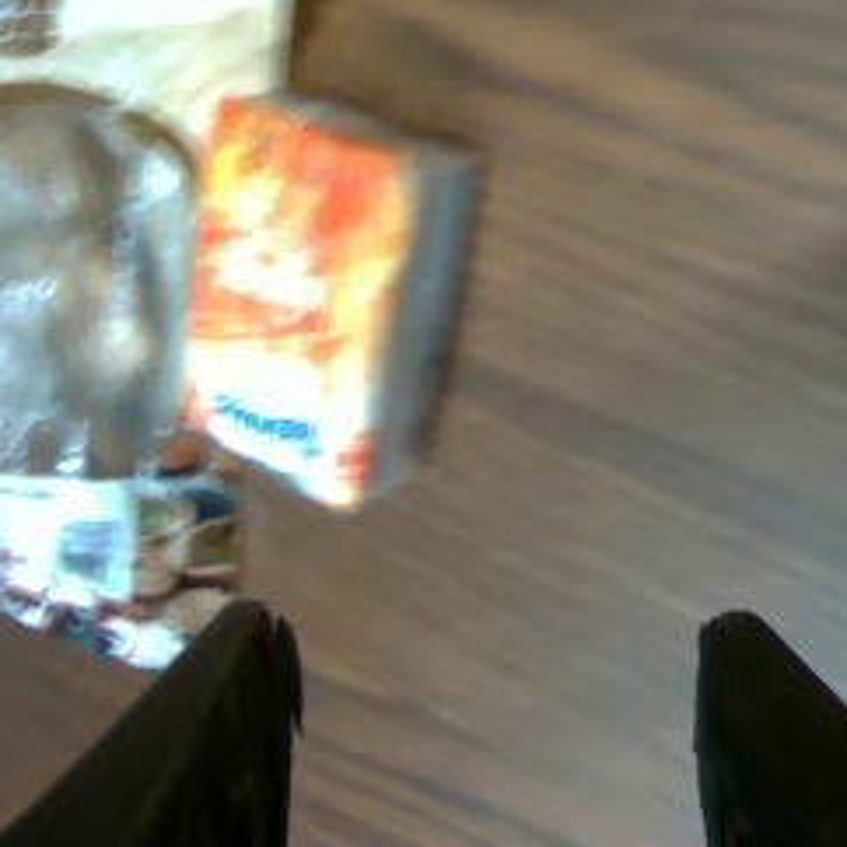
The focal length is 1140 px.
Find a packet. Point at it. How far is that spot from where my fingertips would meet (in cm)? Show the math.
Where the fingertips would meet: pixel (520, 674), depth ~ 9.5 cm
Packet: pixel (334, 197), depth ~ 21.5 cm
Forward = object depth - fingertip depth = 21.5 - 9.5 = 12.0 cm
Right of the fingertips ~ -3.5 cm
Down from the fingertips ~ -4.6 cm
Total distance = sqrt(forward**2 + right**2 + down**2) = sqrt(12.0**2 + (-3.5)**2 + (-4.6)**2) = 13.3 cm
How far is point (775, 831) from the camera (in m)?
0.071
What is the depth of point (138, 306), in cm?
25.4
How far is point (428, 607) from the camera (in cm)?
25.8
